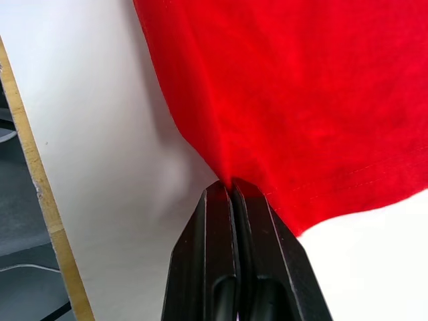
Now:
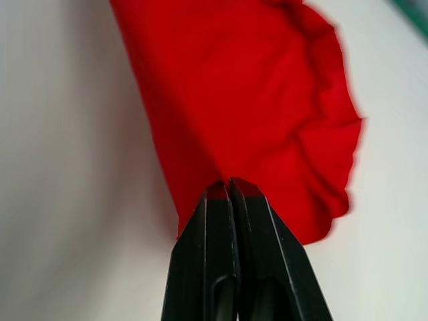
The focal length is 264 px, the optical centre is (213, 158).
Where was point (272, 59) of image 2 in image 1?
out of view
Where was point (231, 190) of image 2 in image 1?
on the gripper
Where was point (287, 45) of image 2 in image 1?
out of view
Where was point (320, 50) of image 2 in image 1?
out of view
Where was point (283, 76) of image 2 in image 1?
out of view
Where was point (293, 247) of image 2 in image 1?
on the gripper
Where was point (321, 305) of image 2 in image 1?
on the gripper
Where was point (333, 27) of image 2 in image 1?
out of view
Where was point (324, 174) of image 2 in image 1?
out of view
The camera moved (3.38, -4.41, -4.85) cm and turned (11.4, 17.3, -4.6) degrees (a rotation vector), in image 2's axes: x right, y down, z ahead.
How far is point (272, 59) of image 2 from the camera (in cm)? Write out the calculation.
In image 1: out of view, so can't triangulate
Depth by eye ≈ 27.9 cm
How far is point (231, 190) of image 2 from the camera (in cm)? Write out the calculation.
In image 1: it moves with the camera, so can't triangulate
Depth by eye ≈ 8.6 cm
